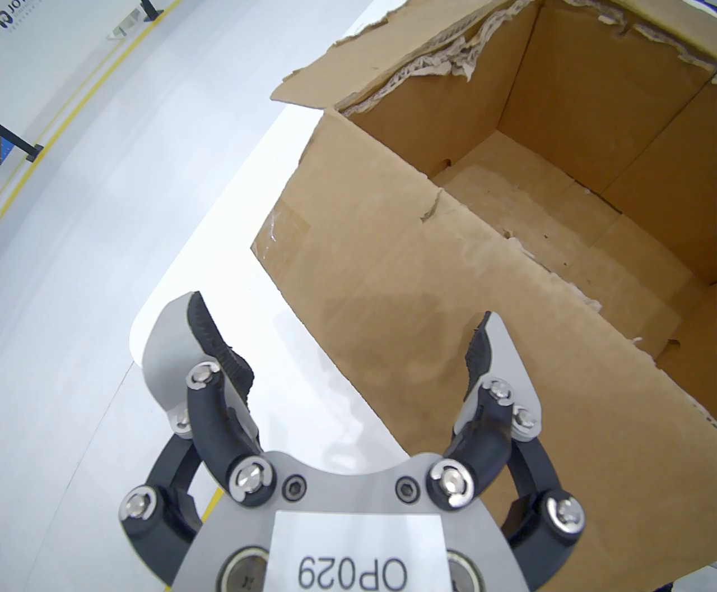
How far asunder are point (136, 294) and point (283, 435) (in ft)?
4.07

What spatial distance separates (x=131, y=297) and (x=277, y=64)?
1.46 metres

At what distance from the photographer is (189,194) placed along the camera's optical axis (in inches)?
49.61

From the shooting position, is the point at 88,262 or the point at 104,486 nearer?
the point at 104,486

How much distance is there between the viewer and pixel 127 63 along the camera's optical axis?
1.80 m

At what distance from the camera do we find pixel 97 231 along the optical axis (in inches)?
51.64

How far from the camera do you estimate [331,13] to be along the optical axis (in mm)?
1506

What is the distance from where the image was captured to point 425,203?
0.407ft

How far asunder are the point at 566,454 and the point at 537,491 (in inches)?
1.95

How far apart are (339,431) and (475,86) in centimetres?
34.4

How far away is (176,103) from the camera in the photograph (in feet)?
4.94

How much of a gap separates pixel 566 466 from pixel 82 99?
307.1 cm

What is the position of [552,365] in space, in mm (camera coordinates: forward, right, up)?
(101, 79, -25)

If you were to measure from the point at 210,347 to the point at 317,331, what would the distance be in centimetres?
8.9

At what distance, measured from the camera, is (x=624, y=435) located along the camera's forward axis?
92mm

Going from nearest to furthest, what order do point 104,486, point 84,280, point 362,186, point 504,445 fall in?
point 504,445, point 362,186, point 104,486, point 84,280

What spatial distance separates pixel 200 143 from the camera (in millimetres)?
1355

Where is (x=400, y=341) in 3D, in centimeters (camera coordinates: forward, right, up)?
(13.2, 2.6, -2.0)

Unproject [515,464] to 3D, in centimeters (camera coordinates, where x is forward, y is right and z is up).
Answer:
(7.3, 4.7, -4.6)

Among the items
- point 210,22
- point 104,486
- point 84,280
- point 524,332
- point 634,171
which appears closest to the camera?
point 524,332

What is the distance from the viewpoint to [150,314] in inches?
13.20

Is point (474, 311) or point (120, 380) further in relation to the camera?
point (120, 380)
